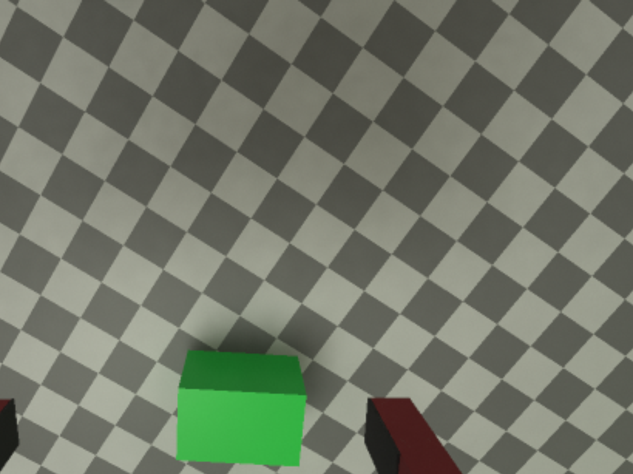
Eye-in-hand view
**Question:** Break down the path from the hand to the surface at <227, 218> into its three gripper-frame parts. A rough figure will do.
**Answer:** Right 0.01 meters, up 0.04 meters, forward 0.11 meters.

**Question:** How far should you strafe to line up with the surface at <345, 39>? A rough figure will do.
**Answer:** Right 0.06 meters.

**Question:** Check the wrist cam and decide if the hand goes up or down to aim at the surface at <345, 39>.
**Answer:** Up.

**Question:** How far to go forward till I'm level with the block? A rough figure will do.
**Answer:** Around 0.07 meters.

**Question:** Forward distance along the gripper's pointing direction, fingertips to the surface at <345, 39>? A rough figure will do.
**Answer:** Around 0.10 meters.

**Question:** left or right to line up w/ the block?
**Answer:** Right.

